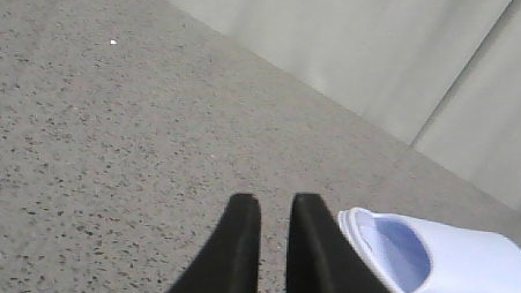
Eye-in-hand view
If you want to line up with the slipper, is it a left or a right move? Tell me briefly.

From what I can see, right.

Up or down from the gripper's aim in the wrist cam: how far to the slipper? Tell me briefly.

0.146 m down in the wrist view.

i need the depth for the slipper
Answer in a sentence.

I'd say 0.314 m.

